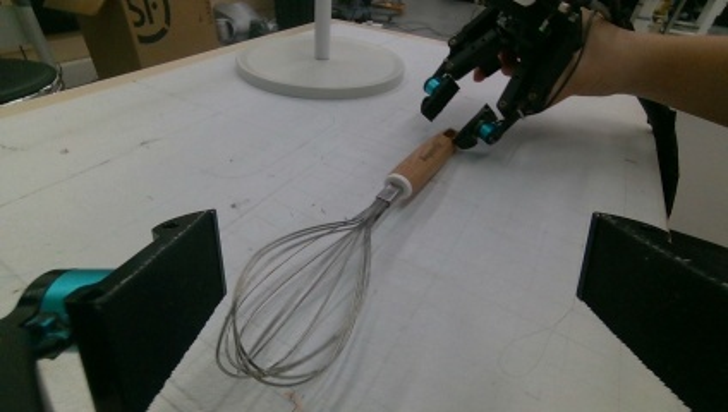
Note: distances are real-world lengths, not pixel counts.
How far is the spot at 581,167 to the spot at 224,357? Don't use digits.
thirty-two centimetres
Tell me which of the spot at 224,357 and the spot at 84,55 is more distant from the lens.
the spot at 84,55
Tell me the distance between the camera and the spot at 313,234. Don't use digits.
twenty-three centimetres
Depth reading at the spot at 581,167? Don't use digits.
thirty-three centimetres
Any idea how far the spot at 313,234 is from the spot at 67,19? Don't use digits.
two hundred fifty-seven centimetres
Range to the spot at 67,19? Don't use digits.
two hundred centimetres
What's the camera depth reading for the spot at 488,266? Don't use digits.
twenty-two centimetres
